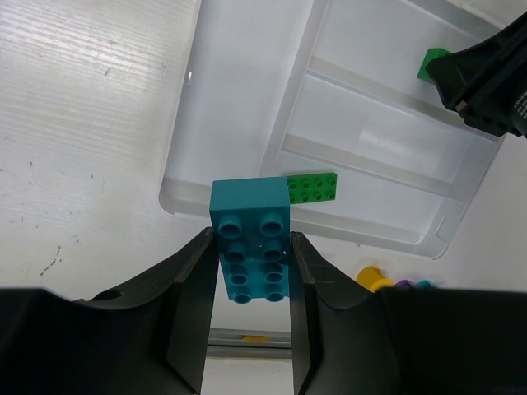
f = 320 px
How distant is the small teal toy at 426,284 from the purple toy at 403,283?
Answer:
4.4cm
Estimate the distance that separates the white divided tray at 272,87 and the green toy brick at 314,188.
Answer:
11.8cm
